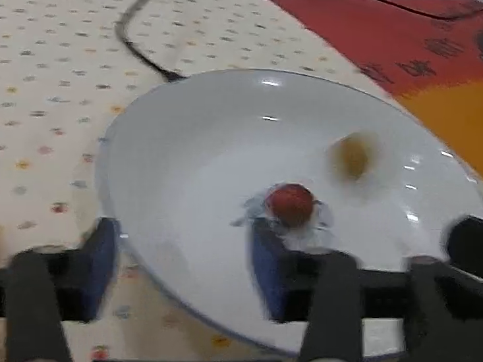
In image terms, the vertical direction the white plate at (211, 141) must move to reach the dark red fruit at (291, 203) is down.
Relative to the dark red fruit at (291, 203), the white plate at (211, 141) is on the left in the image.
